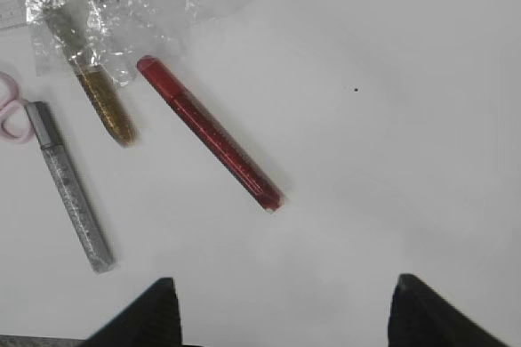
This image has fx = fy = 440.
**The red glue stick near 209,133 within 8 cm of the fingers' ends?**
no

